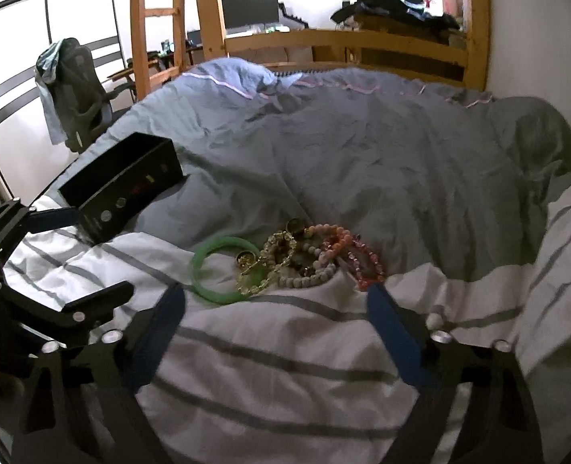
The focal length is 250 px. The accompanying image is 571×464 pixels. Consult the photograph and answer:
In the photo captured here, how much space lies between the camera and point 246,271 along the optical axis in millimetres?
234

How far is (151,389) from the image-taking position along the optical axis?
140 millimetres

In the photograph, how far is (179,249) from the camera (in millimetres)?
254

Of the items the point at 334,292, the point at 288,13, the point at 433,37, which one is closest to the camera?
the point at 334,292

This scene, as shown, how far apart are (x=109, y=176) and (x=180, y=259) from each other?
0.24 m

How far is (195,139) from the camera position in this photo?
41.7cm

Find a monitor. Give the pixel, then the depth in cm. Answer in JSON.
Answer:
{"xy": [249, 7], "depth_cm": 133.7}

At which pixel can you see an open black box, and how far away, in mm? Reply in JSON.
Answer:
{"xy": [124, 190], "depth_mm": 271}

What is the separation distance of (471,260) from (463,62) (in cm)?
97.9

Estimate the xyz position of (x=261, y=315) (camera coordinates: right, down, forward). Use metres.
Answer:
(-0.018, 0.065, 0.187)

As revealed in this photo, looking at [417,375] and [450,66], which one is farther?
[450,66]

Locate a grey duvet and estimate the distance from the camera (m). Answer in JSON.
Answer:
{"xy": [357, 153], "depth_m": 0.347}

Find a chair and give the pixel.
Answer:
[73,85]

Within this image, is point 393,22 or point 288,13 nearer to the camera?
point 393,22

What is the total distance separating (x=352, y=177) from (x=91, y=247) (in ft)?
1.20

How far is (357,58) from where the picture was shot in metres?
0.88

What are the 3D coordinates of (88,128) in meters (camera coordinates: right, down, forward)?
(-1.181, -0.607, 1.042)

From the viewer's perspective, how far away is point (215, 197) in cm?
29.7

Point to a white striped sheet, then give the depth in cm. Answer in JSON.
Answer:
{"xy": [277, 383], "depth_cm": 15.5}

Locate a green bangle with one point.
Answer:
(224, 267)

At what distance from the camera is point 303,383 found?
15.6cm

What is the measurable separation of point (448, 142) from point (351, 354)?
340mm

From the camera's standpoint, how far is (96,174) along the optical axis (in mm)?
310
